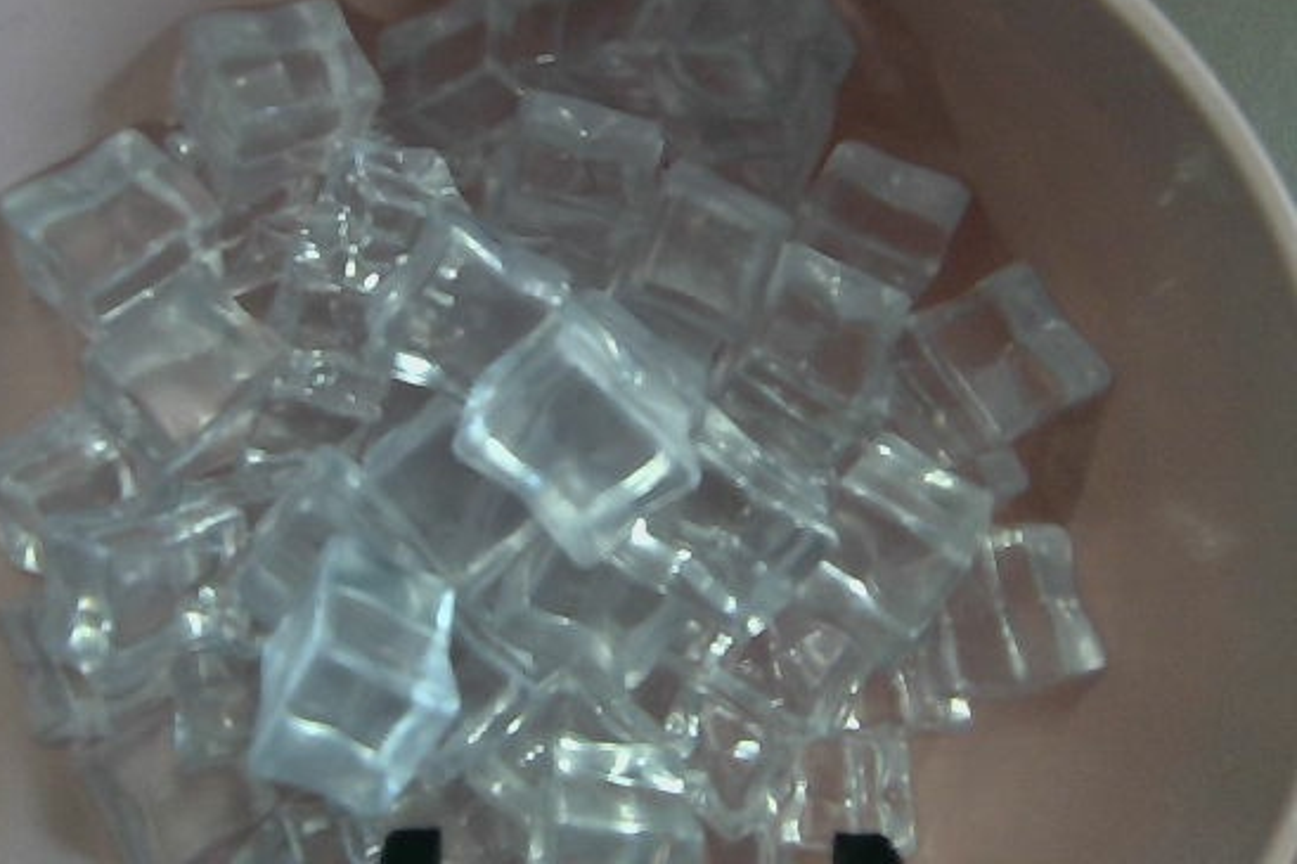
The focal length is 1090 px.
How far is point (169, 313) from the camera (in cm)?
16.6
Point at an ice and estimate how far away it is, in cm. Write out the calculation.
Location: (105, 226)
Edge pixels: (20, 271), (200, 186)
Span in the image = sqrt((200 - 20)^2 + (271 - 186)^2) = 199 px
Actual span ≈ 2.9 cm
Distance from the camera = focal length * actual span / span in the image = 1090 * 2.9 / 199 = 15.9 cm
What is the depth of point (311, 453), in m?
0.166
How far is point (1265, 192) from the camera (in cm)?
11.9
